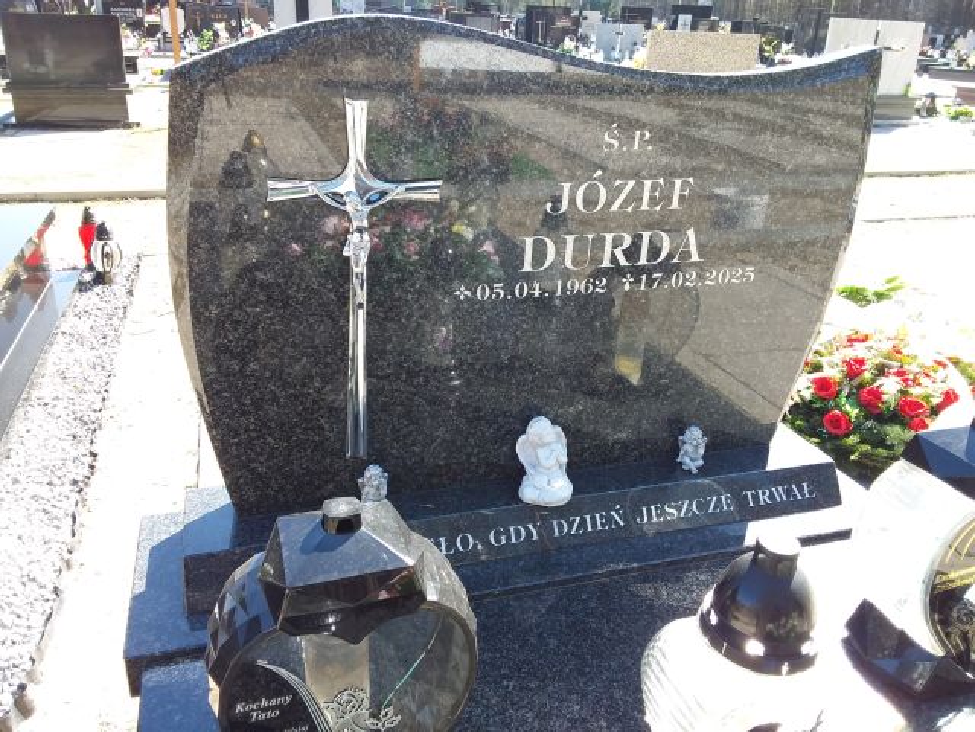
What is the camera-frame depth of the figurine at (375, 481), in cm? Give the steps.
Edges: (373, 464), (373, 502)
True size parallel to the image plane ≈ 6.0 cm
Size in the image = 502 - 464 = 38 px
Focal length ≈ 790 px
Distance = focal length * true size / size in the image = 790 * 6.0 / 38 = 124.7 cm
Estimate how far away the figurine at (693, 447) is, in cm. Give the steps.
Edges: (695, 425), (688, 472)
True size parallel to the image plane ≈ 8.5 cm
Size in the image = sqrt((695 - 688)^2 + (472 - 425)^2) = 48 px
Distance = focal length * true size / size in the image = 790 * 8.5 / 48 = 139.9 cm
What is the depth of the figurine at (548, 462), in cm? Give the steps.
Edges: (541, 416), (546, 507)
True size parallel to the image plane ≈ 14.8 cm
Size in the image = sqrt((546 - 541)^2 + (507 - 416)^2) = 91 px
Distance = focal length * true size / size in the image = 790 * 14.8 / 91 = 128.5 cm
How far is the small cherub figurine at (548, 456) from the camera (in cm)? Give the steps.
Edges: (541, 416), (546, 507)
True size parallel to the image plane ≈ 14.8 cm
Size in the image = sqrt((546 - 541)^2 + (507 - 416)^2) = 91 px
Distance = focal length * true size / size in the image = 790 * 14.8 / 91 = 128.5 cm
